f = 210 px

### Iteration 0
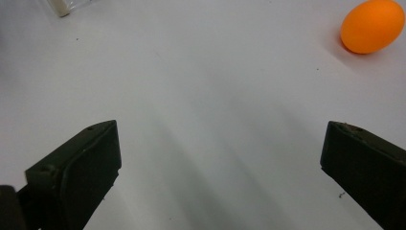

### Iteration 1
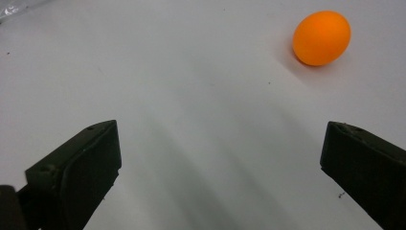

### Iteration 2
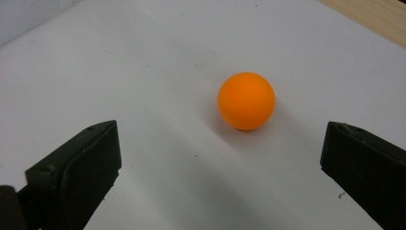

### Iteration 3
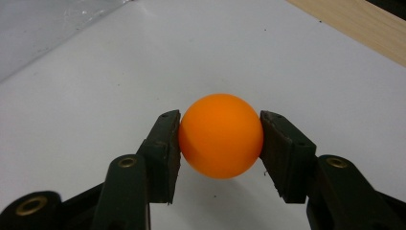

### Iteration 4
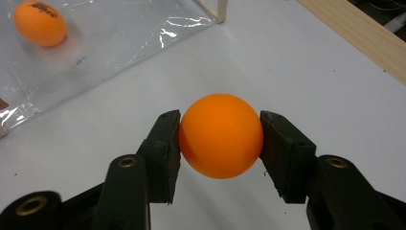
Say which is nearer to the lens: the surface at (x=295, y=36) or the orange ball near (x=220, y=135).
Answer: the orange ball near (x=220, y=135)
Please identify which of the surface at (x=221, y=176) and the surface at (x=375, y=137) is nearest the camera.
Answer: the surface at (x=221, y=176)
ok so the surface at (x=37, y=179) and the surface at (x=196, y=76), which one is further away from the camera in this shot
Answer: the surface at (x=196, y=76)
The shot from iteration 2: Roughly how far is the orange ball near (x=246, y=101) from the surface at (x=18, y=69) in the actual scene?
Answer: 19.2 centimetres
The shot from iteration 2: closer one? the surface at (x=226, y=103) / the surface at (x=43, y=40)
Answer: the surface at (x=226, y=103)
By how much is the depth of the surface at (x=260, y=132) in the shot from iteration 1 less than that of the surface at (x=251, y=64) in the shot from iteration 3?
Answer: 3.9 centimetres
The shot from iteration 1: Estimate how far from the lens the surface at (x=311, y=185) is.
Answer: 13.5 centimetres
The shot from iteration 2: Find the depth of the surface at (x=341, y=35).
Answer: 19.6 centimetres
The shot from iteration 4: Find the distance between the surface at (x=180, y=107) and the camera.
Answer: 19.7 centimetres
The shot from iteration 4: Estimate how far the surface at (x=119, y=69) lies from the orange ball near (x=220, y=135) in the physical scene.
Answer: 16.8 centimetres
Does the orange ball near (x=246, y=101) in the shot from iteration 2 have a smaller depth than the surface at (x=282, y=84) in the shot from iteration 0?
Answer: yes
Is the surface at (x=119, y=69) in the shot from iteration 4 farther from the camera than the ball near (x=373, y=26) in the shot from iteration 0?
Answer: yes
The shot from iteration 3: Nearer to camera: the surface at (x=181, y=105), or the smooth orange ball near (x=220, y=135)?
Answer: the smooth orange ball near (x=220, y=135)
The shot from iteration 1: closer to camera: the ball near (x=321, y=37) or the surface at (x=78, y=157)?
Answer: the surface at (x=78, y=157)
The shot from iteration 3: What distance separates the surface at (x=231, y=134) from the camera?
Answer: 7.9 centimetres
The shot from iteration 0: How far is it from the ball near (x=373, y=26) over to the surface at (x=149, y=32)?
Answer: 18.1 centimetres
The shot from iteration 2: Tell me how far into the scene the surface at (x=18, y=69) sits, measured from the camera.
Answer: 17.6 centimetres
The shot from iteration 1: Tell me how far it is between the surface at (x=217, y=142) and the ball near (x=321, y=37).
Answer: 10.5 centimetres
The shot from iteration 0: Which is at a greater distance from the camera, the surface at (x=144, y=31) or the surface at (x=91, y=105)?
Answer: the surface at (x=144, y=31)
